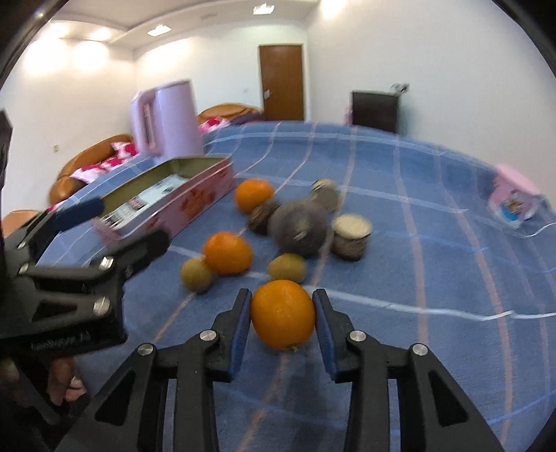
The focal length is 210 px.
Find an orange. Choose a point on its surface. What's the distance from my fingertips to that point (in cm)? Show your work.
Where the fingertips would meet: at (282, 298), depth ≈ 12.9 cm
Orange: at (282, 318), depth ≈ 9.4 cm
Forward = object depth - fingertip depth = 9.4 - 12.9 = -3.5 cm
Right of the fingertips ≈ 0.0 cm
Down from the fingertips ≈ 0.0 cm
Distance = √(forward² + right² + down²) = √((-3.5)² + 0.0² + 0.0²) = 3.5 cm
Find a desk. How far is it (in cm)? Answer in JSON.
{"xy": [434, 278], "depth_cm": 14.8}
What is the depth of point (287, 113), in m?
3.783
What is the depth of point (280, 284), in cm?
10.7
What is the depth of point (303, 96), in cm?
359.0
